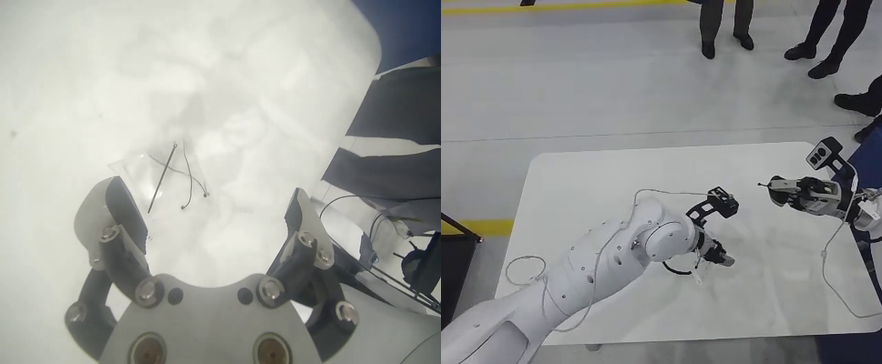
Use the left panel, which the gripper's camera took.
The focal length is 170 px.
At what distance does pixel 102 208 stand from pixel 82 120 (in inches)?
7.15

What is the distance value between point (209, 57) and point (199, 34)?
31 millimetres

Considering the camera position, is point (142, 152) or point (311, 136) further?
point (311, 136)

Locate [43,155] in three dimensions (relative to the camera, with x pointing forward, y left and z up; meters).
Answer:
(0.191, 0.212, 0.033)

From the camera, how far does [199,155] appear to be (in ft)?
0.761

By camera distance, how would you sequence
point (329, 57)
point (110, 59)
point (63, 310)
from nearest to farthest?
point (110, 59)
point (63, 310)
point (329, 57)

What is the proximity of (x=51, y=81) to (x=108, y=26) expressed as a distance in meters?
0.097

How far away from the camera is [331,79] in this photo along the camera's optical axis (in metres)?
0.259

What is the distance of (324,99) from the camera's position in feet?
0.856

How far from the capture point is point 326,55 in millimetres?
252

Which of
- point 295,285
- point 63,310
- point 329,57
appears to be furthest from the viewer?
point 329,57

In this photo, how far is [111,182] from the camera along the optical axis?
92 millimetres

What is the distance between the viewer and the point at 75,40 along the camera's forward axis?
18.0 centimetres

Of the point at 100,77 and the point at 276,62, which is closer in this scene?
the point at 100,77

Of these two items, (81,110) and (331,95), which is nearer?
(81,110)

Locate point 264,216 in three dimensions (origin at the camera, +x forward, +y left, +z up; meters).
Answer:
(0.268, -0.081, -0.057)

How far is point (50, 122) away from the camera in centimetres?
18.8

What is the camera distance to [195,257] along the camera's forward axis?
0.253 m

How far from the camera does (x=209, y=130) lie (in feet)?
0.756

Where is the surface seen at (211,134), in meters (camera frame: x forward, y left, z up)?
(0.232, 0.003, 0.066)

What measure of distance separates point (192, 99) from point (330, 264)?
0.225m

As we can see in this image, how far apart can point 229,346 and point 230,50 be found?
0.951 feet

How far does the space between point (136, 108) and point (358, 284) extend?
0.580 metres
